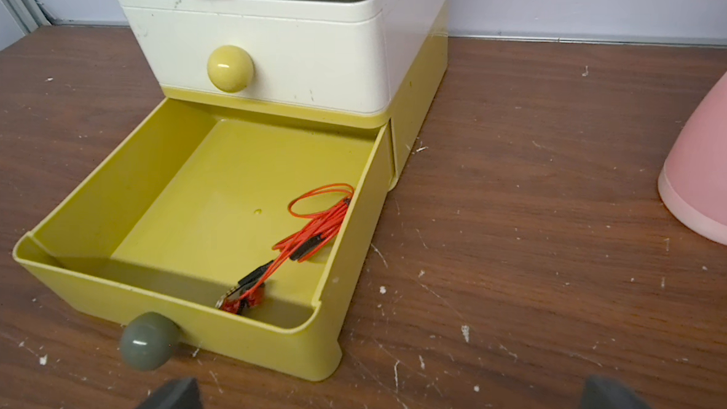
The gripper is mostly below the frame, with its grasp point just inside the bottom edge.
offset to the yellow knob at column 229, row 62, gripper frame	left 97mm; up 26mm; forward 206mm
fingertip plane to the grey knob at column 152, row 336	101mm
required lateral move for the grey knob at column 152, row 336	left
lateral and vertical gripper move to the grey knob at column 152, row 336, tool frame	left 124mm; down 91mm
